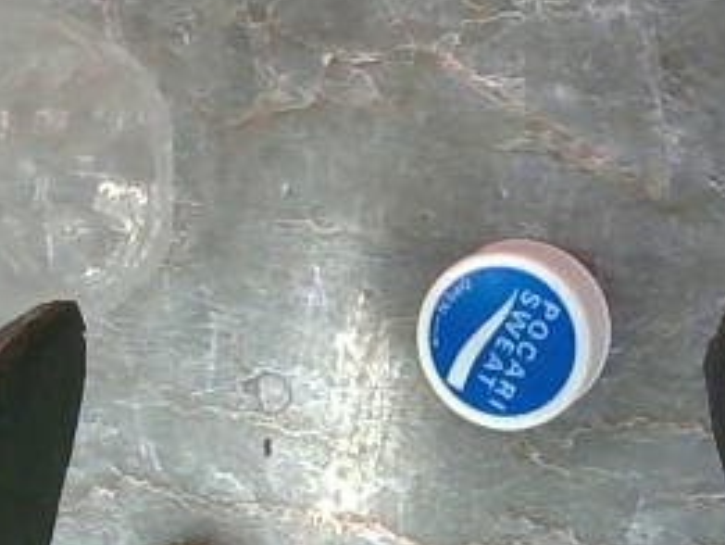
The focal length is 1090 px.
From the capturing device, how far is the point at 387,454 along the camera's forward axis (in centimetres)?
20.1

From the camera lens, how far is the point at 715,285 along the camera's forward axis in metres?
0.18

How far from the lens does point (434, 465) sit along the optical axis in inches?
7.80

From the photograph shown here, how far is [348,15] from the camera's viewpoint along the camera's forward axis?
0.643 feet

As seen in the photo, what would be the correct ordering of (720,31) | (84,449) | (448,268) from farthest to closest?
(84,449), (448,268), (720,31)

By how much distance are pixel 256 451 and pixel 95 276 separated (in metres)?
0.05

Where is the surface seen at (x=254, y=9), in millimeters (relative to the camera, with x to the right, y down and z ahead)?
(-20, -49, 203)

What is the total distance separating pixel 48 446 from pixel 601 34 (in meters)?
0.11

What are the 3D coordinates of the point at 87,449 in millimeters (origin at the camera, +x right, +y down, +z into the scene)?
(-56, 35, 226)

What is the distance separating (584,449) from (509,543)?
0.073 ft

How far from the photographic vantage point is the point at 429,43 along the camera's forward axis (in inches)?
7.51

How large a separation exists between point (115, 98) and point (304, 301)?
5.3cm

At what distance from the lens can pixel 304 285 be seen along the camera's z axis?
0.20 meters

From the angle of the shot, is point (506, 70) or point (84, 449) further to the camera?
point (84, 449)

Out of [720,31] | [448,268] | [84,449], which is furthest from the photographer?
[84,449]

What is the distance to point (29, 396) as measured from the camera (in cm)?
13.1

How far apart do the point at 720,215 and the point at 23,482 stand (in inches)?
4.46

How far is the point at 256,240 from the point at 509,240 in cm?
4.9

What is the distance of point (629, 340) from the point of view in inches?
7.20

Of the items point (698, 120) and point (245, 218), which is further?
point (245, 218)

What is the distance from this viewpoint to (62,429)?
0.14 meters

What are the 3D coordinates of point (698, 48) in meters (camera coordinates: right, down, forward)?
(0.055, -0.037, 0.174)
